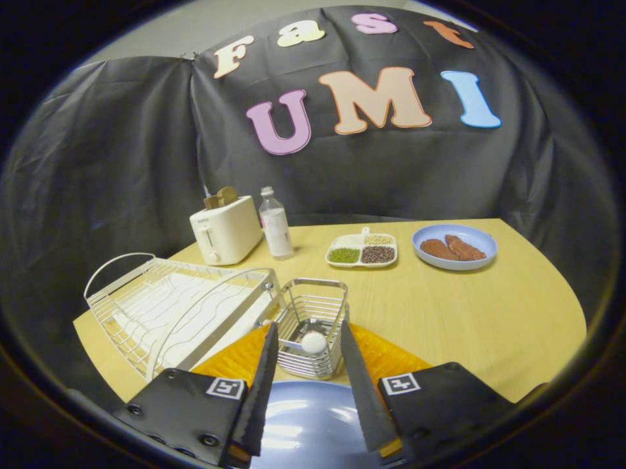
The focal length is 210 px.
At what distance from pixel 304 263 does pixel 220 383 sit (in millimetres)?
438

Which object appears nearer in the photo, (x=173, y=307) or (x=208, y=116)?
(x=173, y=307)

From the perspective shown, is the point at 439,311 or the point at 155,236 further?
the point at 155,236

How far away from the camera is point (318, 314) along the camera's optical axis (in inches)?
11.34

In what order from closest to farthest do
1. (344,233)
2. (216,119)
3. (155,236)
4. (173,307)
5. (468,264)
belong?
(468,264)
(173,307)
(344,233)
(155,236)
(216,119)

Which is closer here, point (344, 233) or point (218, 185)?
point (344, 233)

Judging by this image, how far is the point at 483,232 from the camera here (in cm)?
38.5

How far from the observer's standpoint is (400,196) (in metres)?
0.72

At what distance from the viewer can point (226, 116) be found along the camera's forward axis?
0.86m

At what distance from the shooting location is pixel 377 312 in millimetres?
296

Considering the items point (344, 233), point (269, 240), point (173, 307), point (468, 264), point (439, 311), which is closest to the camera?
point (439, 311)

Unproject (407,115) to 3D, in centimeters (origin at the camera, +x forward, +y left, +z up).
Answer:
(58.8, -33.4, 48.6)

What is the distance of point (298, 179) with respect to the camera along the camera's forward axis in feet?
2.83

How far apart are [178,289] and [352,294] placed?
409mm

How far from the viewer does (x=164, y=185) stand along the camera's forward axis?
811mm

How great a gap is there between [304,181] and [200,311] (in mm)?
687

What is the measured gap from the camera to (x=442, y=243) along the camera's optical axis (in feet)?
1.38

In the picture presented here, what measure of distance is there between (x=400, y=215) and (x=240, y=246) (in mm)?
568

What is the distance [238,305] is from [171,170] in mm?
978

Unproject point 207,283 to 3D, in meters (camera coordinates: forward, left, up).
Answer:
(0.442, 0.247, -0.128)

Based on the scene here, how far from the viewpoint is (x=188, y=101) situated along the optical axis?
0.86 m

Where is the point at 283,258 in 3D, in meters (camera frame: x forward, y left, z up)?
(0.533, 0.075, -0.069)

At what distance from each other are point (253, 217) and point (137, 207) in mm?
571
